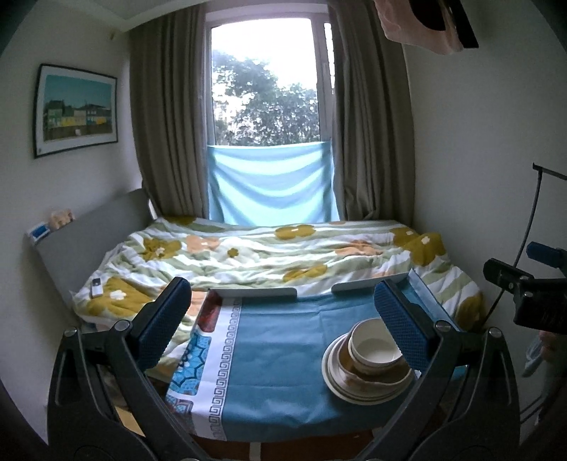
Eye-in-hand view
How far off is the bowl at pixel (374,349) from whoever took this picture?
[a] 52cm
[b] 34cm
b
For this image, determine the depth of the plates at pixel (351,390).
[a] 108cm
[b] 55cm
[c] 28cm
c
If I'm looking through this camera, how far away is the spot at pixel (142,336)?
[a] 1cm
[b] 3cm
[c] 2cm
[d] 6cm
d
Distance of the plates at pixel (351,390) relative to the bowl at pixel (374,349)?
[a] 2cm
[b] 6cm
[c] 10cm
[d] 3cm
c
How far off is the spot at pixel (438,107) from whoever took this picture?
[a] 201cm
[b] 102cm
b
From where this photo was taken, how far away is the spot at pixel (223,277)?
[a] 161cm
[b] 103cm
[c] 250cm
b
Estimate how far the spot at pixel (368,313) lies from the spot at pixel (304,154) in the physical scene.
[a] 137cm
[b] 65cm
a
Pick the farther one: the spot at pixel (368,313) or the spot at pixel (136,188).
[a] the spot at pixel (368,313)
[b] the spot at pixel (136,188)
b
